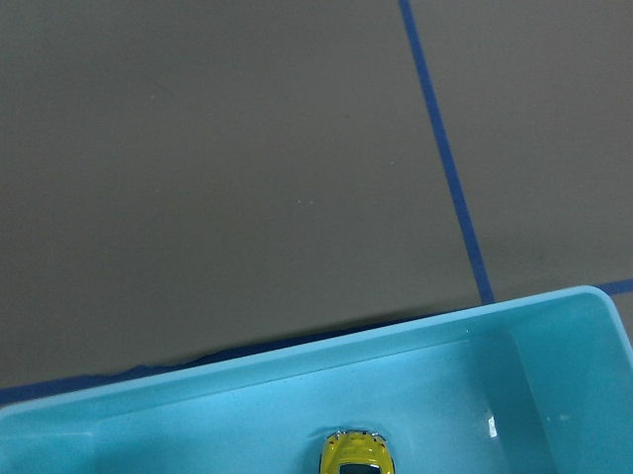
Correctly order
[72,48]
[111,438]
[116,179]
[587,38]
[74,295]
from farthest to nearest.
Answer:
1. [587,38]
2. [72,48]
3. [116,179]
4. [74,295]
5. [111,438]

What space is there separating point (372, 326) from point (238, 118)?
0.203 m

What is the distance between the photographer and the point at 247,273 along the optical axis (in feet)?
1.120

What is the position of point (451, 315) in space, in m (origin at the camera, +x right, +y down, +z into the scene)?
(0.070, 0.042, 0.237)

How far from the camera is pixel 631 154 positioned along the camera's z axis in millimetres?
393

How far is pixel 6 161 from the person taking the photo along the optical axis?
14.27 inches

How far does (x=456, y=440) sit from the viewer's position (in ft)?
1.022

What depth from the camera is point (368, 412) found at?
12.29 inches

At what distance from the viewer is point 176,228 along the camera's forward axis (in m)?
0.350

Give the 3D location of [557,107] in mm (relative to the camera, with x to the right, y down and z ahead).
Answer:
(214, -114, 406)

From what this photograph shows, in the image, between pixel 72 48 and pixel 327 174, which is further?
pixel 72 48

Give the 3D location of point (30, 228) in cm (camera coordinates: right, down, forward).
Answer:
(-21.7, -0.5, 34.5)

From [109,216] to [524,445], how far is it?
13.50 inches

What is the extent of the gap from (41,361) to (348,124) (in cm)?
29.2

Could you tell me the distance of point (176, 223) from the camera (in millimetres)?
351

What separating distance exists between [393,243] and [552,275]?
126 millimetres

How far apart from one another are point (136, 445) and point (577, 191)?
38.6 centimetres

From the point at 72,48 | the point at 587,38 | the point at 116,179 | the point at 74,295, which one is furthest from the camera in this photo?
the point at 587,38

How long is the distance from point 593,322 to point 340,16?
1.088ft

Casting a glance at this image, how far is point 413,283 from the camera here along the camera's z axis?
345 millimetres

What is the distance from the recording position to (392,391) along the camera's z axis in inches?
12.48

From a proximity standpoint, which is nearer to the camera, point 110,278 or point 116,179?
point 110,278

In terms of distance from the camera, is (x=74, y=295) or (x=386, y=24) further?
(x=386, y=24)
